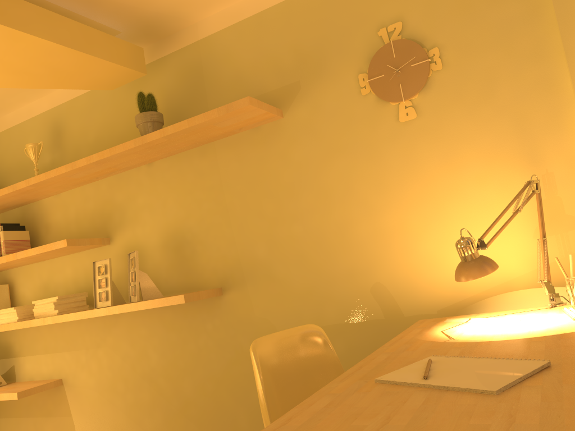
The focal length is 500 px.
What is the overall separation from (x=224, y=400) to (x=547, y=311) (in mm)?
1616

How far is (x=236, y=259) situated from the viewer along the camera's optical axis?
8.34ft

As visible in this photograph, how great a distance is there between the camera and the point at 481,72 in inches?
78.7

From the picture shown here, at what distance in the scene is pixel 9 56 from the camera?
2.23 meters

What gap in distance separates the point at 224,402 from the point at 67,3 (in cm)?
209

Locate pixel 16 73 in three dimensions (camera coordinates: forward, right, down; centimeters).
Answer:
(240, -131, -68)

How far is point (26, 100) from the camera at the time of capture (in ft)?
10.8

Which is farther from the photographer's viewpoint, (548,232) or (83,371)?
(83,371)

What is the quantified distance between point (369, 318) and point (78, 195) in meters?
1.98

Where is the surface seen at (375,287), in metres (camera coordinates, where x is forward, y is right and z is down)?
(2.19, 0.39, 0.32)

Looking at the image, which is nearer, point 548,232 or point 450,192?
point 548,232

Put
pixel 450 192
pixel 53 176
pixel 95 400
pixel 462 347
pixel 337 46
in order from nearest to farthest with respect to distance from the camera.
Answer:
1. pixel 462 347
2. pixel 450 192
3. pixel 337 46
4. pixel 53 176
5. pixel 95 400

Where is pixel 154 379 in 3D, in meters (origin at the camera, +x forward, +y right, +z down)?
(2.79, -0.75, 0.92)

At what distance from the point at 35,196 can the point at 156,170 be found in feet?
3.09

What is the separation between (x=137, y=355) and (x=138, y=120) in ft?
4.36

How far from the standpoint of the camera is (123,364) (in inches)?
114

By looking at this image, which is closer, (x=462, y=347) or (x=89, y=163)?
(x=462, y=347)

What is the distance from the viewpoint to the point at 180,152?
2.72 metres

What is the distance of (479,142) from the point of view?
6.56 feet

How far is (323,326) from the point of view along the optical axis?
2.31 meters

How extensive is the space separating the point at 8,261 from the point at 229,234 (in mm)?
1422

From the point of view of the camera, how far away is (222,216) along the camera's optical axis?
259 cm

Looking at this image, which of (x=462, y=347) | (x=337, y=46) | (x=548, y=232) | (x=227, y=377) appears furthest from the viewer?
(x=227, y=377)
